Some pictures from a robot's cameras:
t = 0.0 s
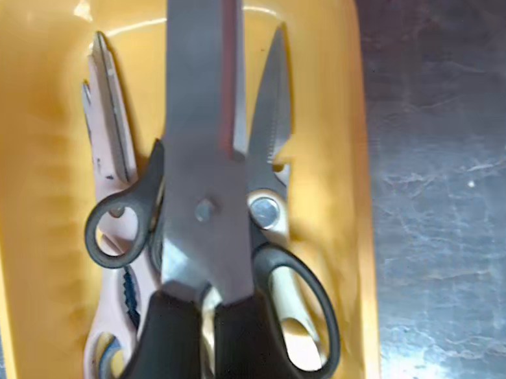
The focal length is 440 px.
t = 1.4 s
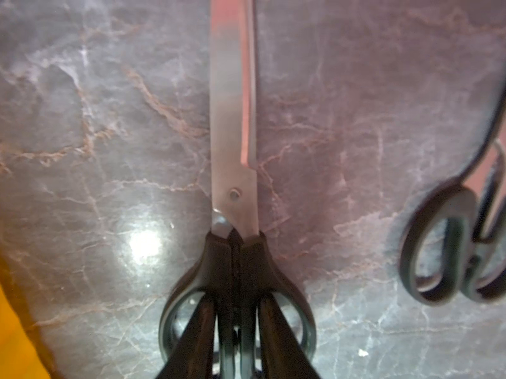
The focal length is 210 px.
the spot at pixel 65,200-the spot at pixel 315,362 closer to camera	The spot at pixel 65,200.
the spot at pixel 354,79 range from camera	79 mm.
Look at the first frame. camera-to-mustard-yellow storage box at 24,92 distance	207 mm.
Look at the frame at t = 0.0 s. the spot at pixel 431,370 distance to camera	233 mm.
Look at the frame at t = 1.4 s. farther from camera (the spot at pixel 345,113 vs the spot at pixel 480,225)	The spot at pixel 480,225.
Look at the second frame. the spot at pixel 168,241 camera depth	84 mm.
